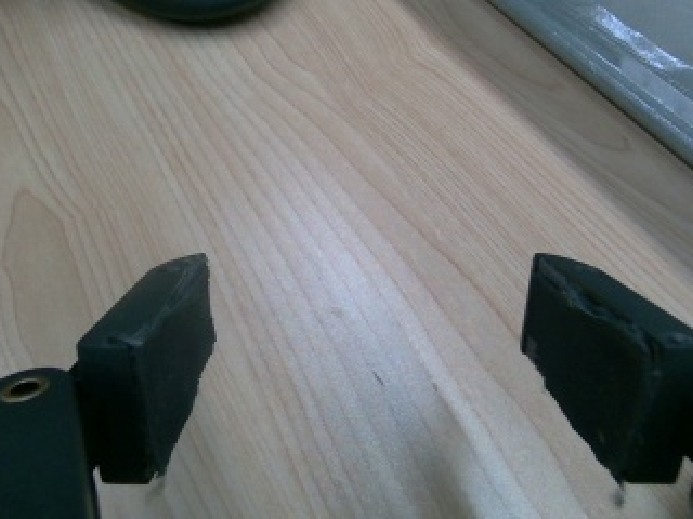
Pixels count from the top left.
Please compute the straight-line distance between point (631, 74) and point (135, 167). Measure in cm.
21.6 cm.
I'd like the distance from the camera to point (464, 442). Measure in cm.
13.6 cm.
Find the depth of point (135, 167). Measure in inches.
7.2 in.
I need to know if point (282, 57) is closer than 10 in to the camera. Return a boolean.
True
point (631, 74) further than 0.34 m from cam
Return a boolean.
False
